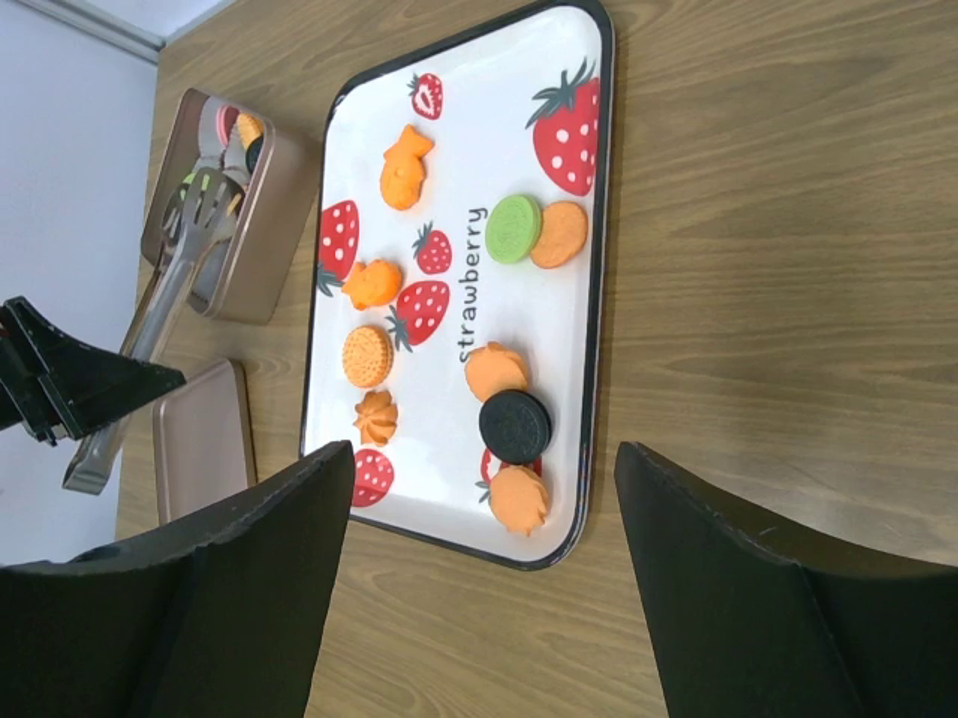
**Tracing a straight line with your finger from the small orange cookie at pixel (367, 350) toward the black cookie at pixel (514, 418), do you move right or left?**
Right.

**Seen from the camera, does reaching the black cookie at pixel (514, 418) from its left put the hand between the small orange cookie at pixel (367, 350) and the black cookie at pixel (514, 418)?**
Yes.

